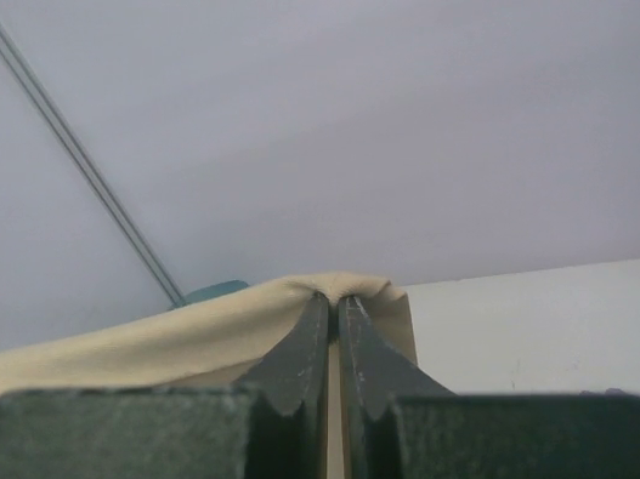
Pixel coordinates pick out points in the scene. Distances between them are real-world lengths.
How much distance lies between the spot at pixel (x=58, y=239) and the spot at pixel (x=68, y=324), point to point?
about 18.8 cm

How much distance lies between the spot at pixel (x=429, y=340) and the spot at pixel (x=102, y=279), point to point?
about 77.3 cm

How much distance lies between the spot at pixel (x=298, y=200) and the spot at pixel (x=177, y=368), point to point?
about 84.5 cm

Tell me the distance from the viewpoint to the spot at pixel (x=429, y=340).
about 90.9 cm

Along the viewing direction, how far away is the spot at pixel (x=298, y=200)?
about 103.0 cm

So how far away from us is the spot at pixel (x=68, y=324) in this picture?
about 104.8 cm

